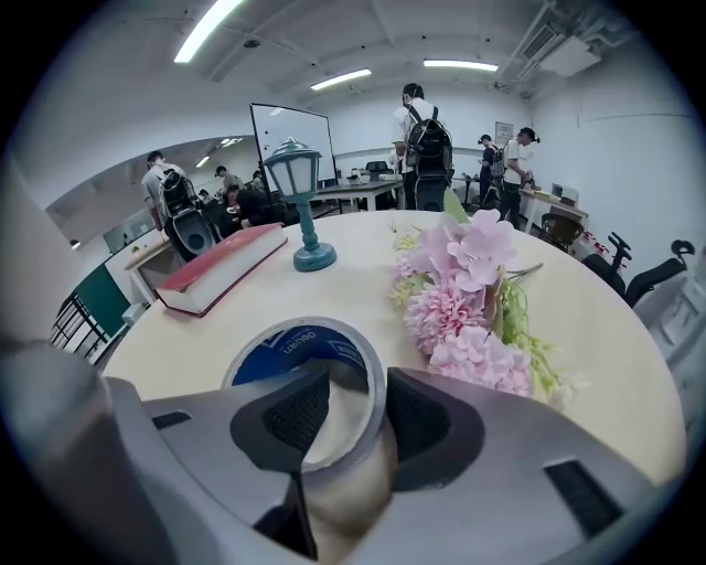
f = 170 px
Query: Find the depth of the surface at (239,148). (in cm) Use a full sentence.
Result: Looking through the camera, the surface at (239,148) is about 329.4 cm away.
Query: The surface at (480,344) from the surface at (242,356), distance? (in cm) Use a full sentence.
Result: Taking depth into account, the surface at (480,344) and the surface at (242,356) are 15.7 cm apart.
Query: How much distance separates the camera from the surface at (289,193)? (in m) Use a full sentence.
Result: Relative to the camera, the surface at (289,193) sits at a depth of 0.201 m.
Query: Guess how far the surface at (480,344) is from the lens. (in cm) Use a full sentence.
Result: The camera sees the surface at (480,344) at a depth of 7.7 cm.
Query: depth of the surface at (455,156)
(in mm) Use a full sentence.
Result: The depth of the surface at (455,156) is 3005 mm.
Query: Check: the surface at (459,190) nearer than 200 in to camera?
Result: Yes.
